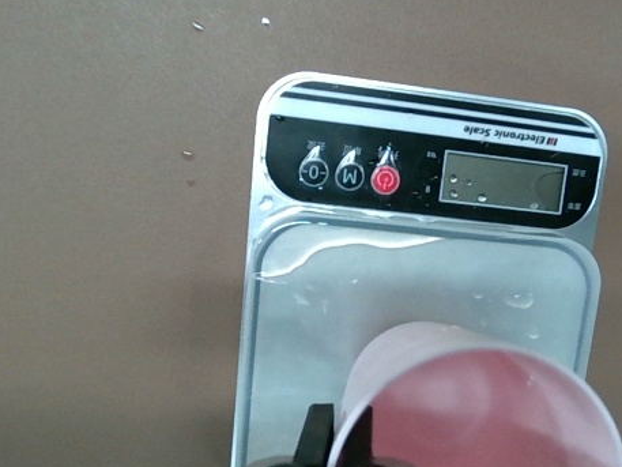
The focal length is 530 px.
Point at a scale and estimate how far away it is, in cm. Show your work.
Position in the image: (410, 204)
Edges: (246, 277), (596, 302)
Apparent size = sqrt((596 - 246)^2 + (302 - 277)^2) = 351 px
Actual size ≈ 14.7 cm
Depth = focal length * actual size / apparent size = 530 * 14.7 / 351 = 22.2 cm
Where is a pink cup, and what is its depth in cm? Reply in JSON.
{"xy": [467, 403], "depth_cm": 21.1}
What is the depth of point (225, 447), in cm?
24.8
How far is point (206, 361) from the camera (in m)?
0.241
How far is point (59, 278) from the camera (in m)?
0.228
